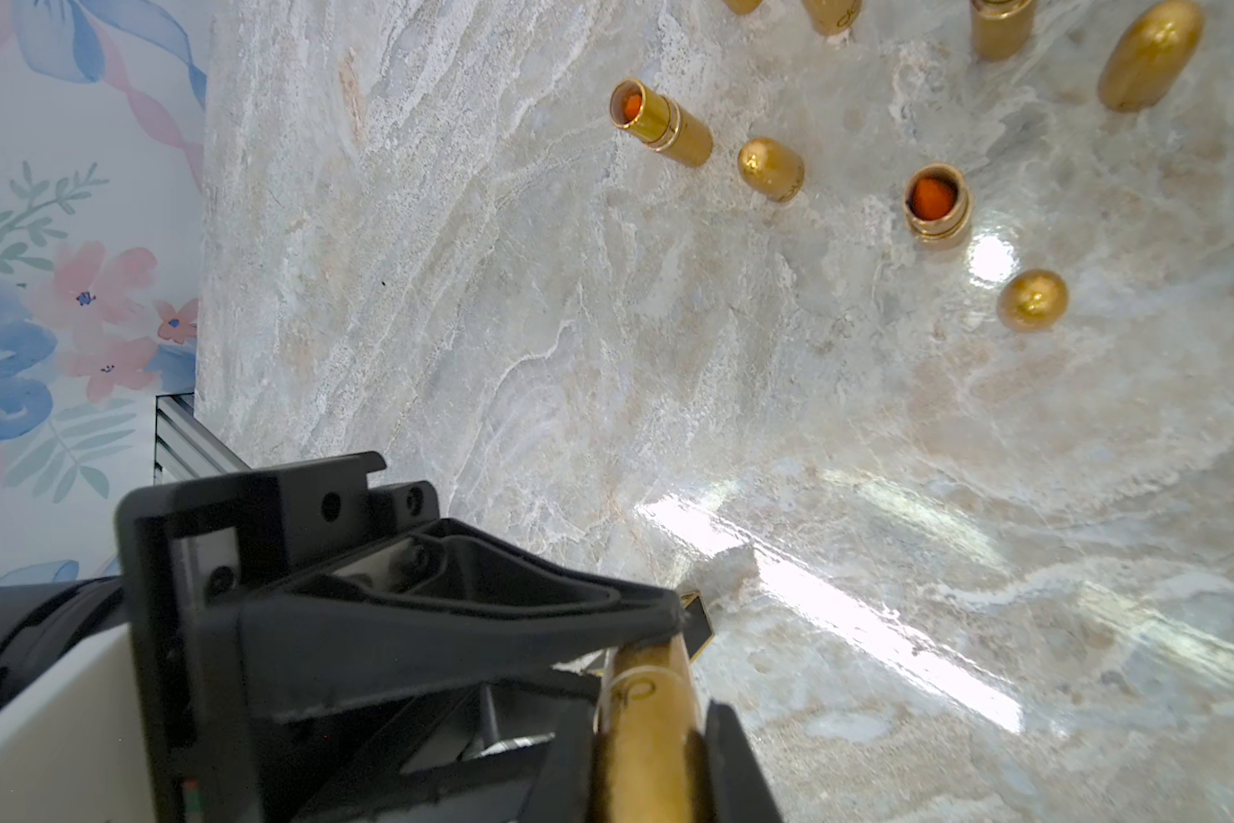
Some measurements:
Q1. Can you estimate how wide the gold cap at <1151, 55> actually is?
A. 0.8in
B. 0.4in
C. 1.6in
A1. A.

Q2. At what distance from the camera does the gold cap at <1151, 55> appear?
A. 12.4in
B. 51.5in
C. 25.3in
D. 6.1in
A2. D.

